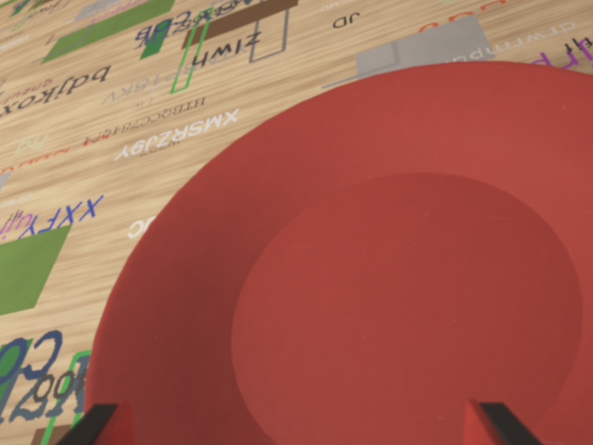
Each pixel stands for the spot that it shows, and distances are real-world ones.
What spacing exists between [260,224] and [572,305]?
118 mm

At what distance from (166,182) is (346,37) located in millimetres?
140

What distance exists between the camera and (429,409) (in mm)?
135

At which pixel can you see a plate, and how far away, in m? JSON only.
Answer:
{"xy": [382, 274], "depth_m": 0.171}

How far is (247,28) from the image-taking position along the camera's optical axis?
1.198 ft

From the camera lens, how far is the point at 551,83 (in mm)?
173

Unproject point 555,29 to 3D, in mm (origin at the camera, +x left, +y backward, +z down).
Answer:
(-122, -228, -91)

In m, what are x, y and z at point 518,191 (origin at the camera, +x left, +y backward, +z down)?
(-0.078, -0.170, -0.011)

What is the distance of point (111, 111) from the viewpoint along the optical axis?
1.180ft

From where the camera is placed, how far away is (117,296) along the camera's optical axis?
18.5 centimetres

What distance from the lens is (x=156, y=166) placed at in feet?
0.932

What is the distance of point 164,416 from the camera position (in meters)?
0.155

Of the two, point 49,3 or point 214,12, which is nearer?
point 214,12

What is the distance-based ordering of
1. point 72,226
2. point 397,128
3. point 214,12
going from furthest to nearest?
1. point 214,12
2. point 72,226
3. point 397,128

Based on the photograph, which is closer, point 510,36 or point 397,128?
point 397,128

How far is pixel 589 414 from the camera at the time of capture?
0.385 feet

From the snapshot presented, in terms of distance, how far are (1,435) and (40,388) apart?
0.068ft

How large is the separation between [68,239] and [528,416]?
0.237 metres
